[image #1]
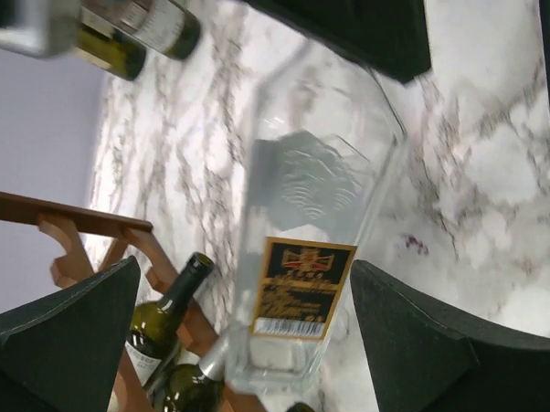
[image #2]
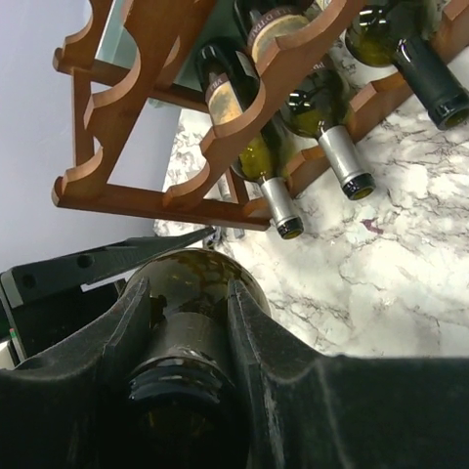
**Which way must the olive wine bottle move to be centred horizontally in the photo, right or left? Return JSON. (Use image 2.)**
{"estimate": "left"}

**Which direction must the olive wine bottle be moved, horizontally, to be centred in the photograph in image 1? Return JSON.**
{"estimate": "right"}

